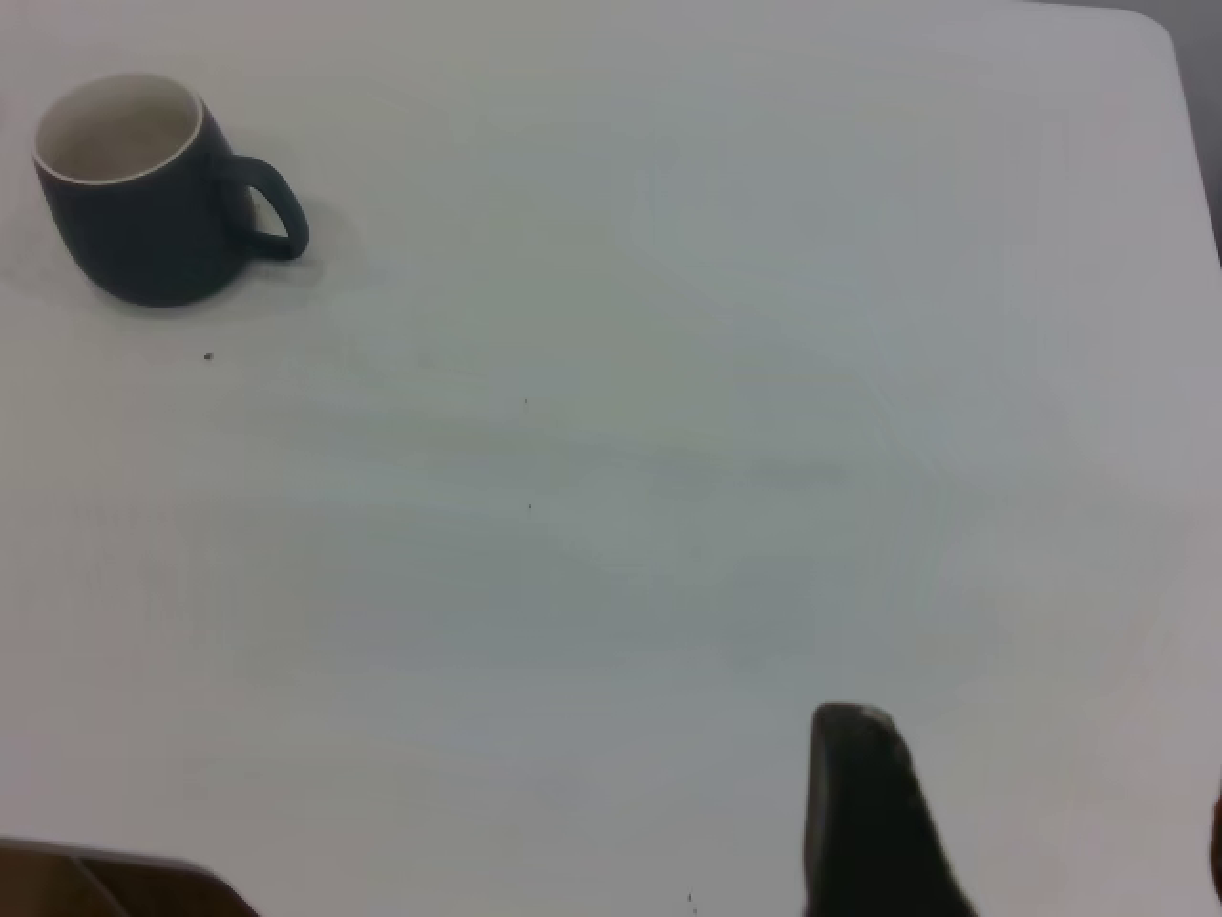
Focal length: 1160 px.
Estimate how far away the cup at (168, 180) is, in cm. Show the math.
True size: about 8.9 cm
Edges: (58, 228), (231, 153)
Apparent size = sqrt((231 - 58)^2 + (228 - 153)^2) = 189 px
Depth = focal length * true size / apparent size = 1160 * 8.9 / 189 = 54.6 cm
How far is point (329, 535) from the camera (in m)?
0.532
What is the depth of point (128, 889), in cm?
44.6
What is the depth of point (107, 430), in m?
0.565
